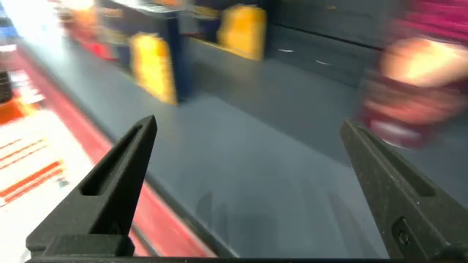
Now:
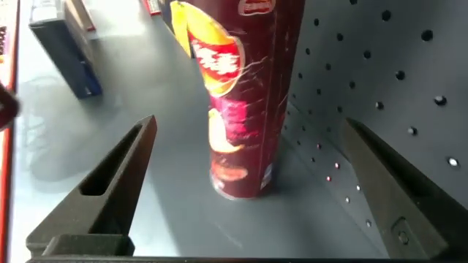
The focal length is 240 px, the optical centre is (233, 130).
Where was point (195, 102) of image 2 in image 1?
[305, 95]
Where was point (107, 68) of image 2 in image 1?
hidden
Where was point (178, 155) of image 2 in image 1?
[341, 142]
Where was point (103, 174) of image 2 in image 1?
on the gripper
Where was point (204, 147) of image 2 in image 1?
hidden
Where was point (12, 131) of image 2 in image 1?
hidden
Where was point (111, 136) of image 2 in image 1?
[259, 141]
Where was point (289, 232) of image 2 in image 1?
out of view
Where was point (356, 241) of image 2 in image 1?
out of view
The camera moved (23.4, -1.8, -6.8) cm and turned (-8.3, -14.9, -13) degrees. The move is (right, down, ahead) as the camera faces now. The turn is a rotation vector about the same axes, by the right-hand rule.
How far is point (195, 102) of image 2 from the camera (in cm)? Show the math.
In image 1: (305, 95)
Lens distortion: small
With the camera's turn undone = (305, 95) rotated by (8.3, 14.9, 13) degrees = (395, 80)
Disparity in x = 395 - 195 = 200 px
Pixels from centre = 395 - 233 = 162 px
Depth = (focal length · move right - pixels from centre · move ahead) / disparity = (240 · 23.4 - 162 · (-6.8)) / 200 = (5616 - (-1101.6)) / 200 = 6717.6 / 200 = 33.6 cm
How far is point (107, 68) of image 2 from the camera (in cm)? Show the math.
In image 1: hidden, so can't triangulate
Depth ≈ 38.3 cm
